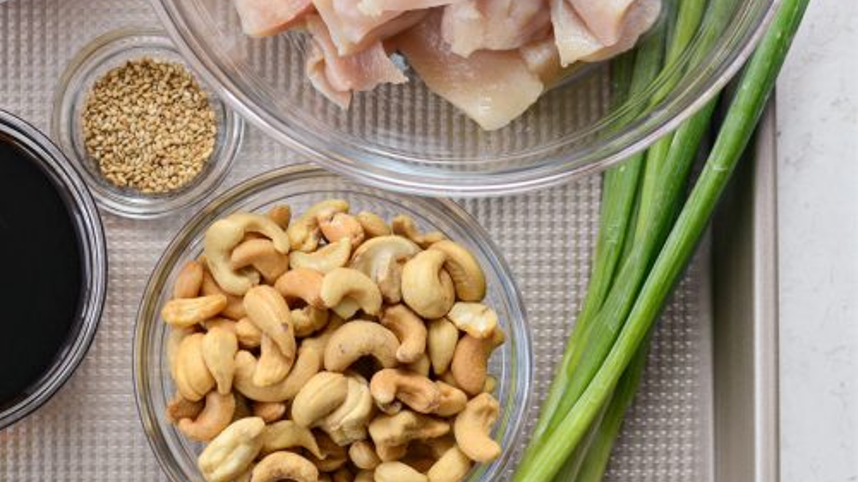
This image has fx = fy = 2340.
How far does the camera sit from the glass bowl of cashew near (332, 364)? No need to be exact.

About 69 centimetres.

Say the depth of the point at (194, 163). No need to be exact.

It's 73 centimetres away.

Give me the depth of the point at (443, 338). No need to be exact.

I'd say 69 centimetres.

What depth would a depth sensor at the camera report for the point at (637, 350)? No need to be exact.

71 centimetres from the camera.

